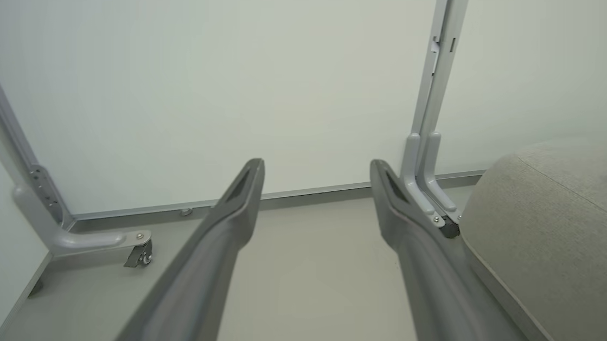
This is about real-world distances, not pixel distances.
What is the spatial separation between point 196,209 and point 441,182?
0.811 metres

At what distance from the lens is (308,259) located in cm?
68.5

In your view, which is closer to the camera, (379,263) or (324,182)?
(379,263)

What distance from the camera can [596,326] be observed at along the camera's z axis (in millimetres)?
338

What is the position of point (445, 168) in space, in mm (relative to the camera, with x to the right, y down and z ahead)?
(464, -8, 857)

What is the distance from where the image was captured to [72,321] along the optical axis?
55.7 cm

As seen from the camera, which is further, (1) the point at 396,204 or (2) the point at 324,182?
(2) the point at 324,182

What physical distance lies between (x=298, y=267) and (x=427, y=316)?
25.22 inches

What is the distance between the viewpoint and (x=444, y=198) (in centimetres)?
76.9

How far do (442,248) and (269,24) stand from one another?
587 mm

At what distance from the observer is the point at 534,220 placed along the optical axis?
42.1 centimetres

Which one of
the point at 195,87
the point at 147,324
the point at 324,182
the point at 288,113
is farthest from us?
the point at 324,182

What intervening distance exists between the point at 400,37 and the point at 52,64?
751 mm

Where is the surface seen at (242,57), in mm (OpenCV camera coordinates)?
(-133, -249, 567)

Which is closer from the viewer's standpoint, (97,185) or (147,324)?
(147,324)

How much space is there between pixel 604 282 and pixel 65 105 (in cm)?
97.9

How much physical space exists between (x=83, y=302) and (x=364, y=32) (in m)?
0.873

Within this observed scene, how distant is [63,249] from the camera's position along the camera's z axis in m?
0.594

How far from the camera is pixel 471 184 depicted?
35.15 inches

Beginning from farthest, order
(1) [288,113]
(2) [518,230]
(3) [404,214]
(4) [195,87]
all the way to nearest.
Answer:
(1) [288,113], (4) [195,87], (2) [518,230], (3) [404,214]

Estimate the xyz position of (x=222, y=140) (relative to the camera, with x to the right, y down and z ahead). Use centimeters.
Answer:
(-20.0, -7.7, 66.4)

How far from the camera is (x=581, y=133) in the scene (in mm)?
896

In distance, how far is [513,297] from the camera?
46.9cm
